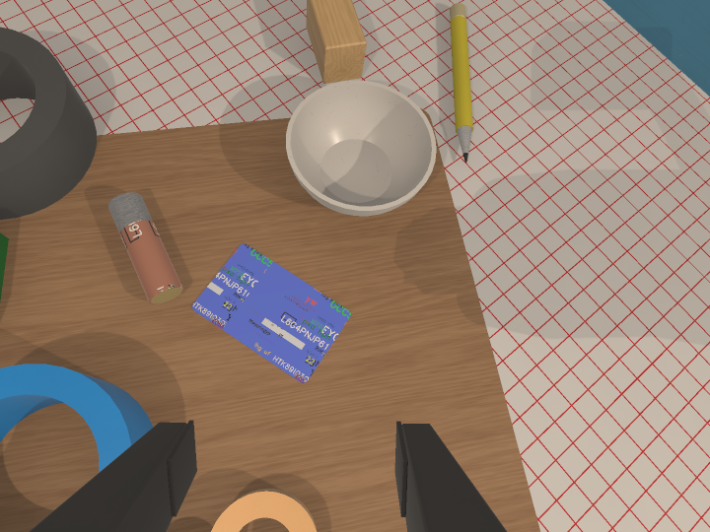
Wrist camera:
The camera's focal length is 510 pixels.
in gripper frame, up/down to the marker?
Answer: 11.3 centimeters up relative to the gripper axis.
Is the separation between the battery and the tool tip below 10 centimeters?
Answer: No.
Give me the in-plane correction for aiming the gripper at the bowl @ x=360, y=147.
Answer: 1.9 centimeters right and 6.2 centimeters up, roughly.
